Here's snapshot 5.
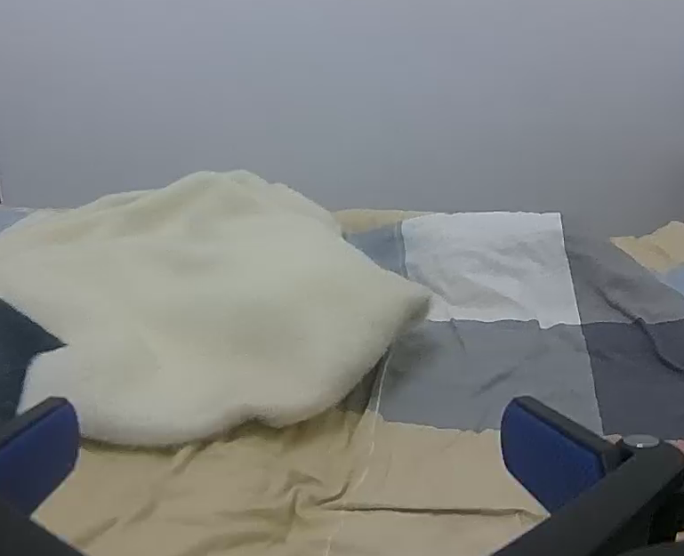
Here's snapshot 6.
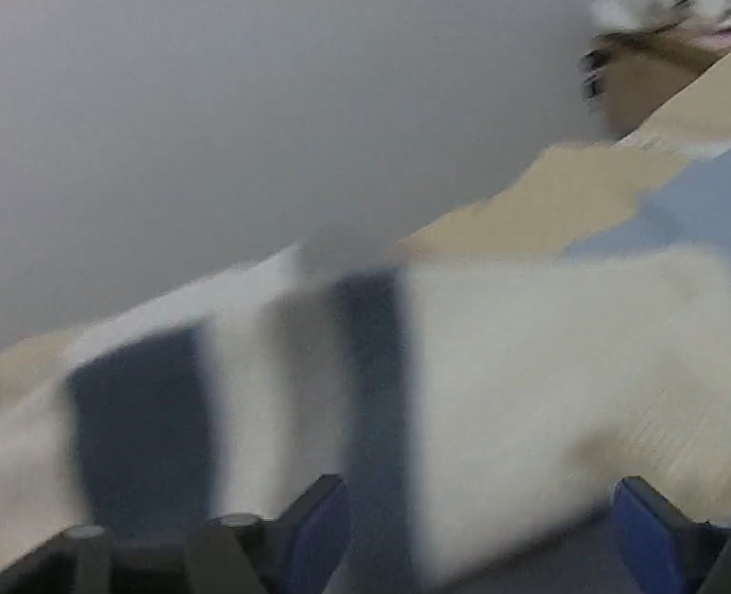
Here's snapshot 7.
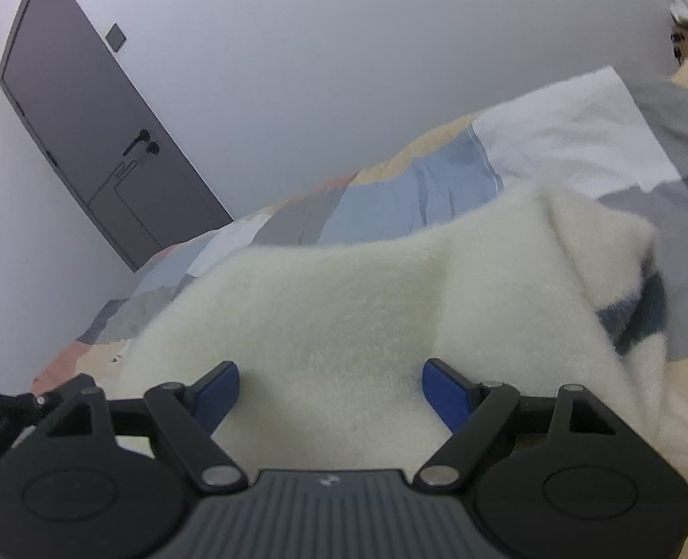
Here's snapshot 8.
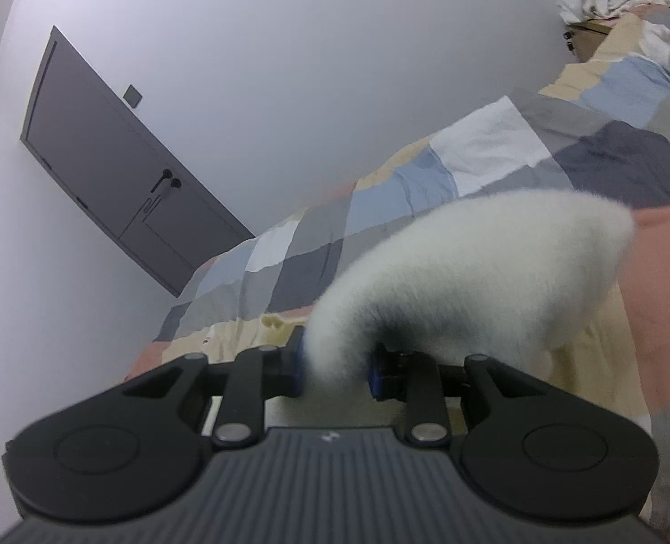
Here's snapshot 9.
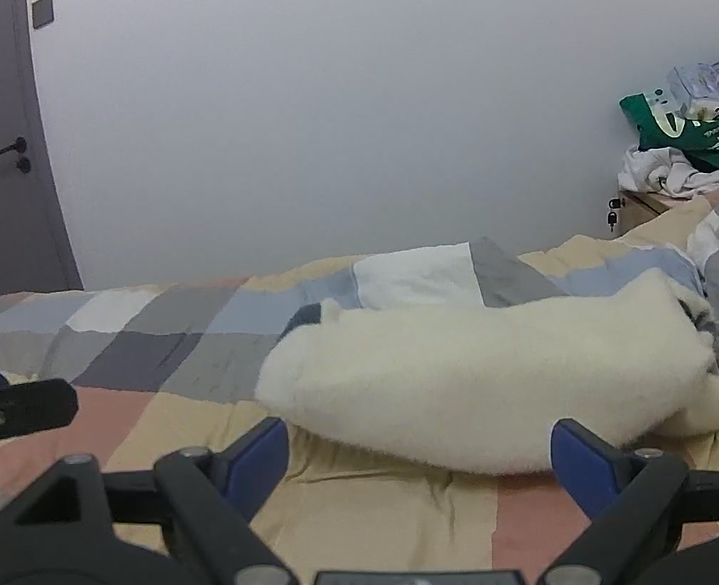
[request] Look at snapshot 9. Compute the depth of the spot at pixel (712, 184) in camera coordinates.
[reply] 87.2 cm.
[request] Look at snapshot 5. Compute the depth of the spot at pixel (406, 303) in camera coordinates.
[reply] 54.8 cm.
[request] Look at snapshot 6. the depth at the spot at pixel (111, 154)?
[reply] 102.6 cm.
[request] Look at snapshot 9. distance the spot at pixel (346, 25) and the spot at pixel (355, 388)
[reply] 107.3 cm.
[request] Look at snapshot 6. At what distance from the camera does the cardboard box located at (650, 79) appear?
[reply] 84.2 cm.
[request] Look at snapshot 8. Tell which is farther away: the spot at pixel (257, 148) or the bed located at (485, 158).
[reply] The spot at pixel (257, 148).
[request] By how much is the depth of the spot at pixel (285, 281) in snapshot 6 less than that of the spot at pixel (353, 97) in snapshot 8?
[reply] 71.3 cm.
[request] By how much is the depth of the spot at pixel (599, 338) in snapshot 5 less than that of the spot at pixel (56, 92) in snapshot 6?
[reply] 39.7 cm.
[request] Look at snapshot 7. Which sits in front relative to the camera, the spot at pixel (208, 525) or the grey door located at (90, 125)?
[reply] The spot at pixel (208, 525).
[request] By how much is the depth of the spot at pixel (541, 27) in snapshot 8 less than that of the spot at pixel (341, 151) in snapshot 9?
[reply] 57.1 cm.
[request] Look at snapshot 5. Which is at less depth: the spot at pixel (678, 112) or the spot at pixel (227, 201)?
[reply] The spot at pixel (227, 201).
